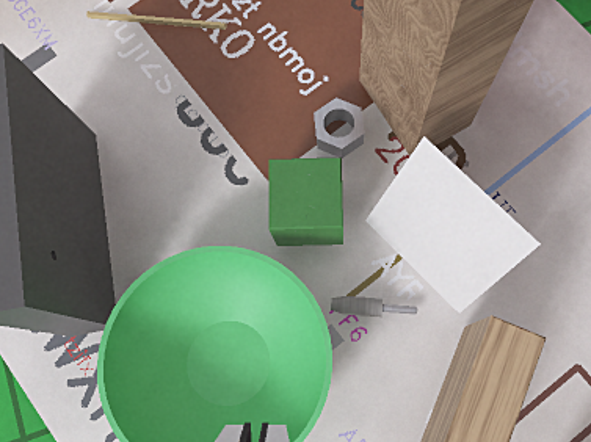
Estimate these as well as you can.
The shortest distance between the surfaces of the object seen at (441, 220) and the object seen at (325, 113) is 0.032 metres.
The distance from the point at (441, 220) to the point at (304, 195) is 0.066 metres.
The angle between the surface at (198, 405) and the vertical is 62 degrees.
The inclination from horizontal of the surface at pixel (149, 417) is 46 degrees.
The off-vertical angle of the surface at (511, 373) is 90 degrees.
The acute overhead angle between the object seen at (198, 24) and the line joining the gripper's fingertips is 6 degrees.
